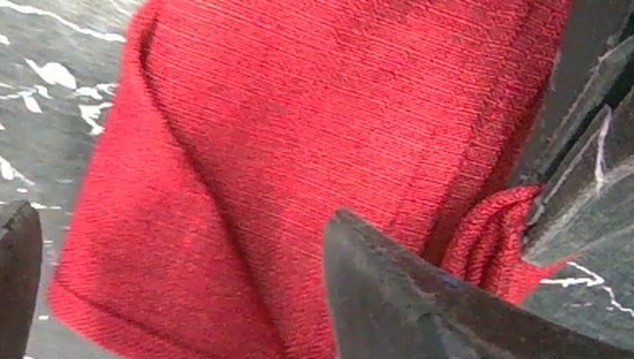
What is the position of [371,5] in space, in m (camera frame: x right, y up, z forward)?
(0.013, 0.043, 0.175)

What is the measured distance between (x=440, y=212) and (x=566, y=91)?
0.171ft

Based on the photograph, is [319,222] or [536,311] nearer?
[319,222]

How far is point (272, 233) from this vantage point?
0.602ft

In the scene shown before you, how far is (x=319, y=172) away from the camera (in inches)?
7.28

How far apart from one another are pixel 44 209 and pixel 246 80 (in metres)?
0.071

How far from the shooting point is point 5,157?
186mm

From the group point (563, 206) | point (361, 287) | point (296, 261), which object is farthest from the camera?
point (296, 261)

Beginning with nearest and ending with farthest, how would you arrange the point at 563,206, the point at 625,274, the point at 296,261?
1. the point at 563,206
2. the point at 296,261
3. the point at 625,274

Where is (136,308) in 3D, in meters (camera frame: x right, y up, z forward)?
(-0.045, -0.032, 0.172)

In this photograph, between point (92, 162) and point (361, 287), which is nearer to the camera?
point (361, 287)

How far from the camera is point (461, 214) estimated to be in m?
0.194

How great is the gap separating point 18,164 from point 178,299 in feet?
0.202

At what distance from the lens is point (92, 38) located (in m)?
0.178

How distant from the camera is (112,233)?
0.170 m

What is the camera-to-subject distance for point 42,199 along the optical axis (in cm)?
19.1

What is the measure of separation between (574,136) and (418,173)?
0.144 ft

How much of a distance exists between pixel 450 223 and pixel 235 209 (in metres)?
0.057

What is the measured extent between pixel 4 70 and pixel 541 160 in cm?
13.6

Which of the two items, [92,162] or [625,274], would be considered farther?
[625,274]

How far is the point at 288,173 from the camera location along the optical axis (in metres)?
0.183

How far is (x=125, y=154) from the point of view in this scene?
170mm

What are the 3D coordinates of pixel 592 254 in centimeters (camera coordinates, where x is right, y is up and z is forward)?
(7.4, -2.0, 21.0)
